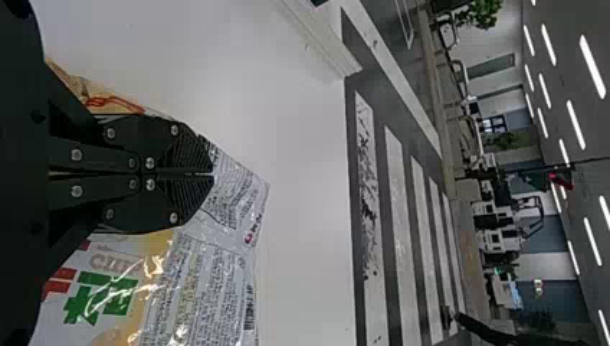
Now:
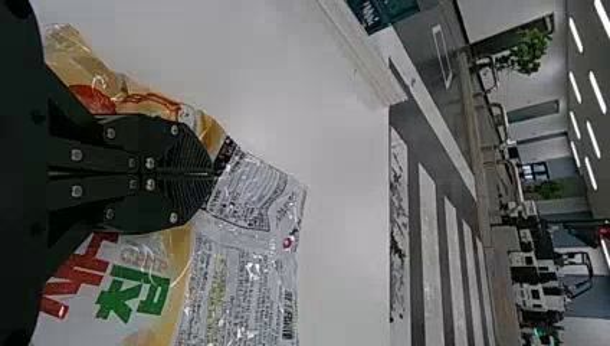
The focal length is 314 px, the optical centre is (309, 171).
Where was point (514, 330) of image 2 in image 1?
[478, 272]
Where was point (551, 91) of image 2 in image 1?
[508, 45]
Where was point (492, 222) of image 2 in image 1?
[457, 176]
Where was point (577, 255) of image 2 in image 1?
[531, 200]
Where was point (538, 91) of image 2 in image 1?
[496, 45]
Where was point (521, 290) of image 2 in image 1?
[483, 236]
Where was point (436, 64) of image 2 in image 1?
[397, 22]
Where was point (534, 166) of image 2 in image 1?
[493, 119]
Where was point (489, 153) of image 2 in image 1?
[452, 110]
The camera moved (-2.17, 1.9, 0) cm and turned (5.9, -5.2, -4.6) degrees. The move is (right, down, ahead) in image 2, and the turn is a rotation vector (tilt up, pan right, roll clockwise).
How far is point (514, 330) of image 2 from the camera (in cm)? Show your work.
Same point in image 1: (478, 272)
Lens distortion: small
Without the rotation = (478, 272) rotated by (-5.9, 5.2, 4.6) degrees = (514, 332)
Disparity in y = 332 - 330 = 2 px, too small to triangulate
Depth: about 583.6 cm
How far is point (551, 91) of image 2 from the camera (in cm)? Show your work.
Same point in image 1: (508, 45)
Lens distortion: small
Without the rotation = (508, 45) rotated by (-5.9, 5.2, 4.6) degrees = (551, 92)
Disparity in y = 92 - 91 = 1 px, too small to triangulate
Depth: about 1063.9 cm
